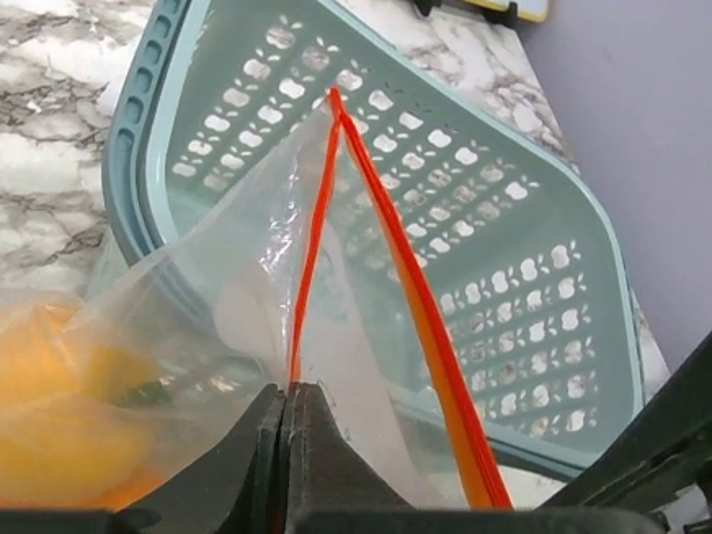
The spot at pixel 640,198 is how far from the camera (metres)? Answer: 0.805 metres
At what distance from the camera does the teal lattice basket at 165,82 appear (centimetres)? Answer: 22.6 centimetres
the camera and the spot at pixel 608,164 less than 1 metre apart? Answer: yes
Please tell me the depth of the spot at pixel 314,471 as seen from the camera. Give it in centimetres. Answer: 9.0 centimetres
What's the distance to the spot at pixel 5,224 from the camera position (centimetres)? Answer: 34.7 centimetres
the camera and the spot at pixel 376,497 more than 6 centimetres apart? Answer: yes
